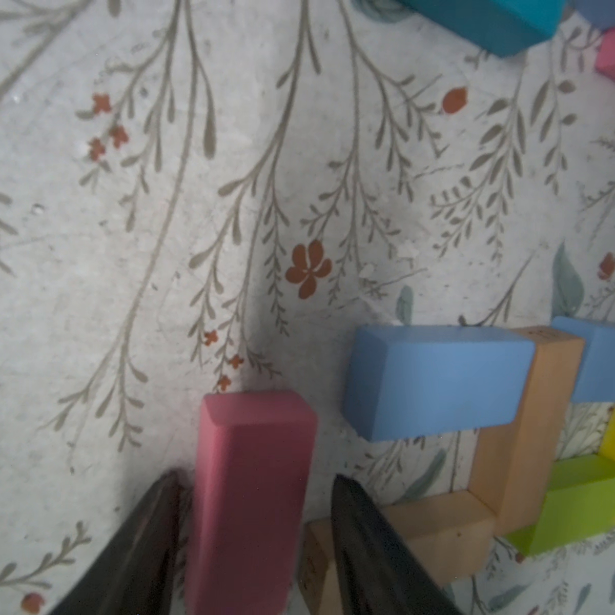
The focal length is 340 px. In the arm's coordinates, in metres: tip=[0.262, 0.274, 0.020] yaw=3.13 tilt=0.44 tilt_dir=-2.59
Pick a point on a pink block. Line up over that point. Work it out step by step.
Pink block: at (256, 443)
Spot straight below the gripper: (262, 498)
Gap right in the image: about -0.003 m
Gap up in the image: about 0.021 m
Image right, in the arm's axes = (cos(yaw), sin(yaw)) = (cos(3.13), sin(3.13)) = (-1.000, 0.012)
Image up, in the arm's axes = (-sin(yaw), cos(yaw)) = (-0.012, -1.000)
Move = gap right * image right + gap up * image up = -0.003 * (-1.000, 0.012) + 0.021 * (-0.012, -1.000) = (0.003, -0.021) m
Goal = tip + move = (0.262, 0.274) + (0.003, -0.021) = (0.265, 0.253) m
Length of the move = sqrt(0.003^2 + (-0.021)^2) = 0.021 m
Lined up already (within 0.02 m)? 0.021 >= 0.02, so no
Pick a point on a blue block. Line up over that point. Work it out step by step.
Blue block: at (430, 378)
Spot straight below the gripper: (262, 498)
Gap right in the image: about 0.051 m
Gap up in the image: about 0.028 m
Image right, in the arm's axes = (cos(yaw), sin(yaw)) = (cos(3.13), sin(3.13)) = (-1.000, 0.012)
Image up, in the arm's axes = (-sin(yaw), cos(yaw)) = (-0.012, -1.000)
Move = gap right * image right + gap up * image up = 0.051 * (-1.000, 0.012) + 0.028 * (-0.012, -1.000) = (-0.051, -0.027) m
Goal = tip + move = (0.262, 0.274) + (-0.051, -0.027) = (0.211, 0.247) m
Length of the move = sqrt((-0.051)^2 + (-0.027)^2) = 0.058 m
Lined up already (within 0.02 m)? 0.058 >= 0.02, so no
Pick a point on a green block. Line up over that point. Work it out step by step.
Green block: at (588, 481)
Spot straight below the gripper: (262, 498)
Gap right in the image: about 0.152 m
Gap up in the image: about -0.035 m, after correcting for the viewing angle (in raw pixels, the point is above the landing spot)
Image right, in the arm's axes = (cos(yaw), sin(yaw)) = (cos(3.13), sin(3.13)) = (-1.000, 0.012)
Image up, in the arm's axes = (-sin(yaw), cos(yaw)) = (-0.012, -1.000)
Move = gap right * image right + gap up * image up = 0.152 * (-1.000, 0.012) + (-0.035) * (-0.012, -1.000) = (-0.152, 0.037) m
Goal = tip + move = (0.262, 0.274) + (-0.152, 0.037) = (0.110, 0.311) m
Length of the move = sqrt((-0.152)^2 + 0.037^2) = 0.156 m
Lined up already (within 0.02 m)? 0.156 >= 0.02, so no
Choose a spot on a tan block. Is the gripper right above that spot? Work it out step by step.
Tan block: at (516, 447)
Spot straight below the gripper: (262, 498)
Gap right in the image: about 0.098 m
Gap up in the image: about -0.006 m, after correcting for the viewing angle (in raw pixels, the point is above the landing spot)
Image right, in the arm's axes = (cos(yaw), sin(yaw)) = (cos(3.13), sin(3.13)) = (-1.000, 0.012)
Image up, in the arm's axes = (-sin(yaw), cos(yaw)) = (-0.012, -1.000)
Move = gap right * image right + gap up * image up = 0.098 * (-1.000, 0.012) + (-0.006) * (-0.012, -1.000) = (-0.098, 0.007) m
Goal = tip + move = (0.262, 0.274) + (-0.098, 0.007) = (0.164, 0.281) m
Length of the move = sqrt((-0.098)^2 + 0.007^2) = 0.098 m
Lined up (within 0.02 m)? 0.098 >= 0.02, so no
